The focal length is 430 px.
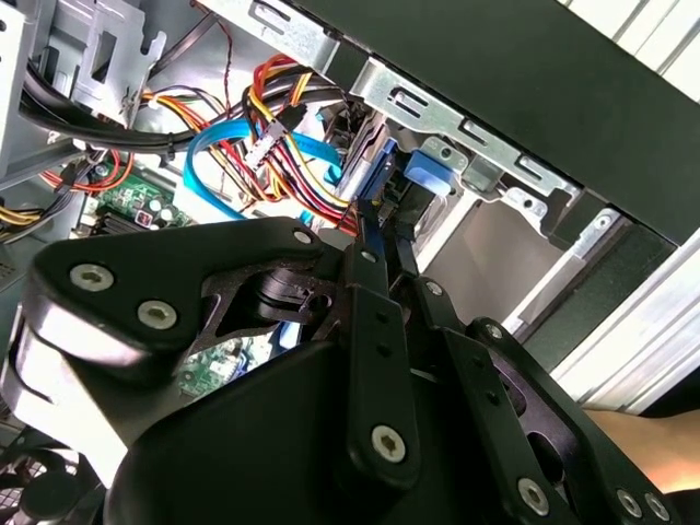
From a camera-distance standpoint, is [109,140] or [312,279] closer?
[312,279]

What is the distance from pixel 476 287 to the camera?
25.6cm

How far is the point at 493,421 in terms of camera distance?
7.8cm

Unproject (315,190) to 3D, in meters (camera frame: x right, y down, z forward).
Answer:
(-0.012, -0.024, 0.153)

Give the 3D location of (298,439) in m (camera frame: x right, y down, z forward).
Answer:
(-0.008, 0.028, 0.067)

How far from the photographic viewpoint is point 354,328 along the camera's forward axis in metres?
0.085

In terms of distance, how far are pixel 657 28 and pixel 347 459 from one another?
0.343 meters

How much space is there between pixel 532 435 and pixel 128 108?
25.8 cm

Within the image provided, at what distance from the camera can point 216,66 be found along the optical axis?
28.2 centimetres

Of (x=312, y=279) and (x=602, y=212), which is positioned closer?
(x=312, y=279)

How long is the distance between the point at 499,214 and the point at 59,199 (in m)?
0.305

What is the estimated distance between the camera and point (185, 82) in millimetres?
283

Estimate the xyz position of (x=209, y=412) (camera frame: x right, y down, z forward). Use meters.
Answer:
(-0.021, 0.023, 0.064)

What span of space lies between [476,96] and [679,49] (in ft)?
0.821

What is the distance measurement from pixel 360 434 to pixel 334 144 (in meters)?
0.234

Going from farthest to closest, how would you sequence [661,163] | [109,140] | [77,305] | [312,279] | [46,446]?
[46,446], [109,140], [661,163], [312,279], [77,305]

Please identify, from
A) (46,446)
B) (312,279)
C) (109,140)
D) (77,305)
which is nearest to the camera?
(77,305)

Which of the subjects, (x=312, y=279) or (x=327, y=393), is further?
(x=312, y=279)

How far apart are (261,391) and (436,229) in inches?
4.56

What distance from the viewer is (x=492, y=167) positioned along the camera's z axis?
0.160 meters

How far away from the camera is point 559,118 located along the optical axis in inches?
5.17

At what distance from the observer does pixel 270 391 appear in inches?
2.87

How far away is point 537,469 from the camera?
0.072 m
